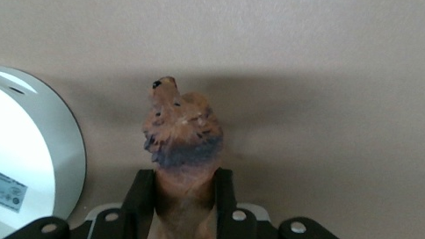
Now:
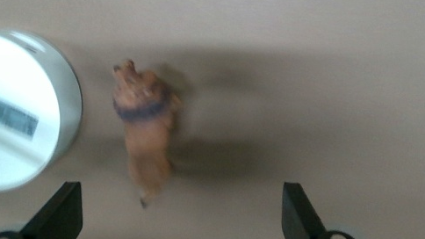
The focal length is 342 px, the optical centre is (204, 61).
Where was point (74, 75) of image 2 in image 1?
[74, 120]
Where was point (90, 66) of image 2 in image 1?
[95, 108]
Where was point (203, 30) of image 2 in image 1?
[241, 55]
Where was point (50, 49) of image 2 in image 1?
[42, 90]
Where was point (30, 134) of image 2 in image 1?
[16, 203]
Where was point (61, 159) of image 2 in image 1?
hidden
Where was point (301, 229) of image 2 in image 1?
on the gripper
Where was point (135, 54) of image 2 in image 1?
hidden
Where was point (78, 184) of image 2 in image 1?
on the gripper
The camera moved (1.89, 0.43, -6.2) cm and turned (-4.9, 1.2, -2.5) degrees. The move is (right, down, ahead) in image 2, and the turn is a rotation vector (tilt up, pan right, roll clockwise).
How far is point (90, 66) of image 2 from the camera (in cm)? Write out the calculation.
In image 1: (95, 108)
Lens distortion: small
Corrected for the turn = (95, 108) rotated by (4.9, -1.2, 2.5) degrees = (87, 74)
Parallax in y = 74 − 66 = 8 px, too small to triangulate
Depth ≈ 27.2 cm
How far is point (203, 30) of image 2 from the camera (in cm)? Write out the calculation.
In image 1: (241, 55)
Lens distortion: small
Corrected for the turn = (241, 55) rotated by (4.9, -1.2, 2.5) degrees = (235, 27)
Parallax in x = 235 − 203 = 32 px
Pixels from centre = 235 − 204 = 31 px
Depth = (focal length × move right − pixels from centre × move ahead) / parallax = (342 × 1.89 − 31 × (-6.2)) / 32 = (646.38 − (-192.2)) / 32 = 838.58 / 32 = 26.2 cm
